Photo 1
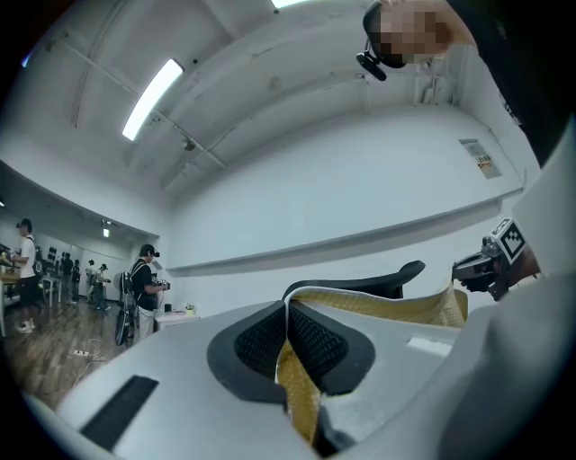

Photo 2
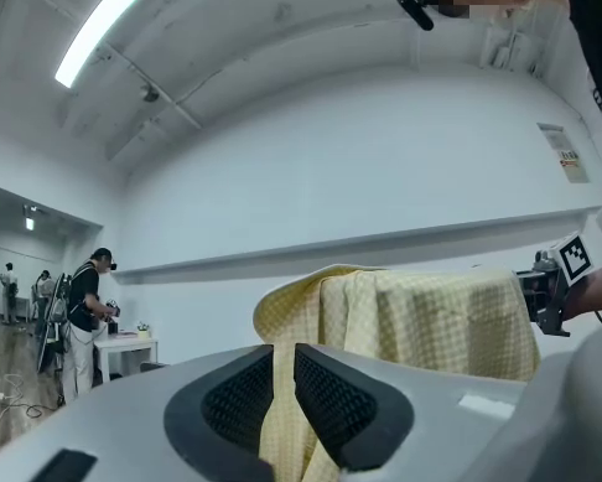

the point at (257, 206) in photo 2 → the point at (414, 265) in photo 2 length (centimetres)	106
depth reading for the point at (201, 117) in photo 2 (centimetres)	172
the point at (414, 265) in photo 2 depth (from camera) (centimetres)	94
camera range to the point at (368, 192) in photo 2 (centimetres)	106
